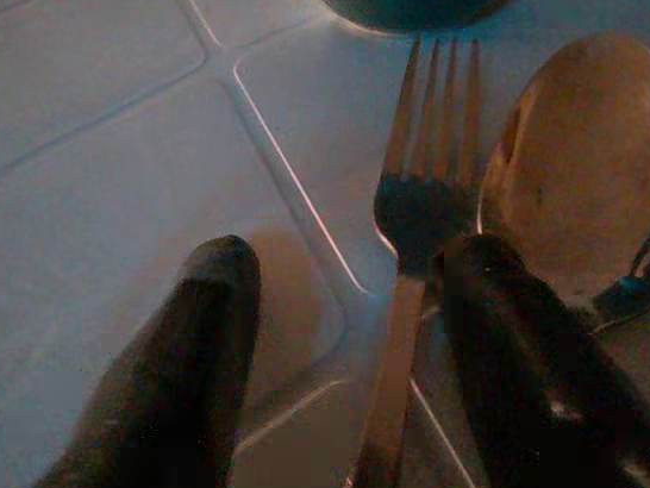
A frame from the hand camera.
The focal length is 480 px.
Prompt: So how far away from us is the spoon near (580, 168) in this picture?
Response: around 0.109 m

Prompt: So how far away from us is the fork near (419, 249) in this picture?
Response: around 0.110 m

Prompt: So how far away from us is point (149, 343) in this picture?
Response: around 0.066 m

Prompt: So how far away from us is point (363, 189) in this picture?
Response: around 0.119 m

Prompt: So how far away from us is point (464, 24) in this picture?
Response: around 0.141 m

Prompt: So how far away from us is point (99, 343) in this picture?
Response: around 0.105 m

